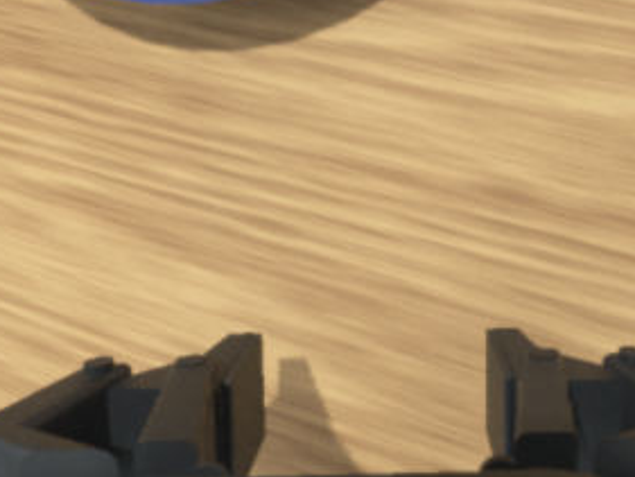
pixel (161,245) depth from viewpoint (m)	0.162
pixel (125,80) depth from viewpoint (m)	0.163
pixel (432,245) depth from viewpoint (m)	0.138
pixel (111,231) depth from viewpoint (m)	0.167
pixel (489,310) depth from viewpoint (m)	0.135
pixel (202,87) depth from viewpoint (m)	0.156
